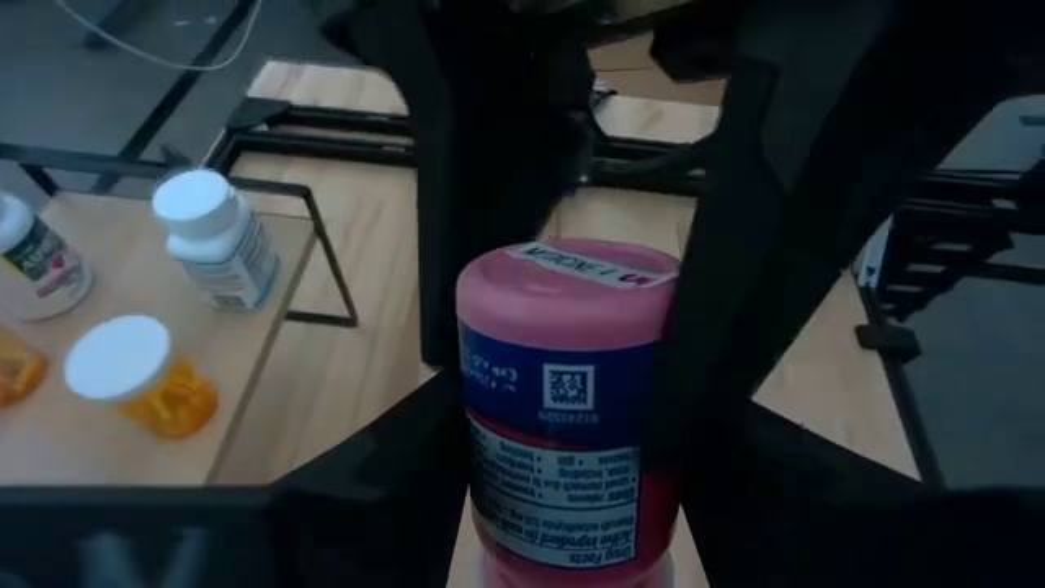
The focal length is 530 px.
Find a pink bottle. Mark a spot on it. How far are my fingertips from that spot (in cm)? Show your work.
Where the fingertips would meet: at (575, 391), depth ≈ 11.0 cm
Pink bottle: at (564, 410), depth ≈ 7.6 cm
Ahead = object depth − fingertip depth = 7.6 − 11.0 = -3.4 cm
Right of the fingertips ≈ -0.5 cm
Down from the fingertips ≈ -0.3 cm
Straight-line distance = √(ahead² + right² + down²) = √((-3.4)² + (-0.5)² + (-0.3)²) = 3.4 cm
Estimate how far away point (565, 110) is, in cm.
13.3
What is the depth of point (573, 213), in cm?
61.6
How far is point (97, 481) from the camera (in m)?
0.279
